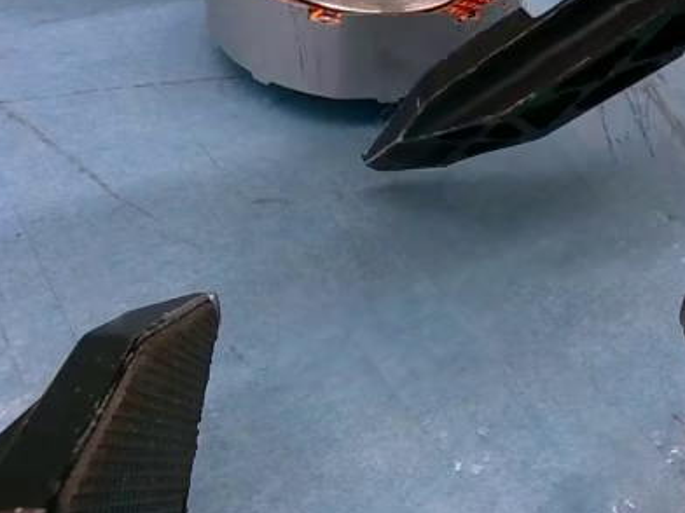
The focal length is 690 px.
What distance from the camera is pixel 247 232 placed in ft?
0.523

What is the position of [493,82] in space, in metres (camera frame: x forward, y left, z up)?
(0.149, -0.033, 0.038)

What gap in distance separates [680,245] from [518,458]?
0.079 m

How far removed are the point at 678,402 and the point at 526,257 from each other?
4.6 cm

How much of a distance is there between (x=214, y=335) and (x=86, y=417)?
38 millimetres

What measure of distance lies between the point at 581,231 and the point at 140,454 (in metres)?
0.124

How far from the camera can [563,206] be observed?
6.82 inches

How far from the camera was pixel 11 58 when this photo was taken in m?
0.205

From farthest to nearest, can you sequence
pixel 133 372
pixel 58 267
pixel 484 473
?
pixel 58 267 → pixel 484 473 → pixel 133 372

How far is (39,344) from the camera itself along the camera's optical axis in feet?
0.443

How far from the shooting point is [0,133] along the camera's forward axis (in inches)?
7.08

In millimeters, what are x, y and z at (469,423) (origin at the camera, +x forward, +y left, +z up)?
(127, -24, -31)

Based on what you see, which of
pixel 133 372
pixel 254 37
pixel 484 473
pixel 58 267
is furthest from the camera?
pixel 254 37

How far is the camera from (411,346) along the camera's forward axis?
5.48 inches

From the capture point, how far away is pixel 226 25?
19.0cm

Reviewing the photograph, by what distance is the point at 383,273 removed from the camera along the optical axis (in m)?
0.153

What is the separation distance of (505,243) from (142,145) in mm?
95

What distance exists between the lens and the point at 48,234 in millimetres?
156

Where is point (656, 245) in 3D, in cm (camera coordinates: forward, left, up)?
(16.5, -7.7, 0.3)

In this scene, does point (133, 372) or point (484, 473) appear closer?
point (133, 372)

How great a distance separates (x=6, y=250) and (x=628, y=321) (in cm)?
13.5

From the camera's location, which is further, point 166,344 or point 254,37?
point 254,37
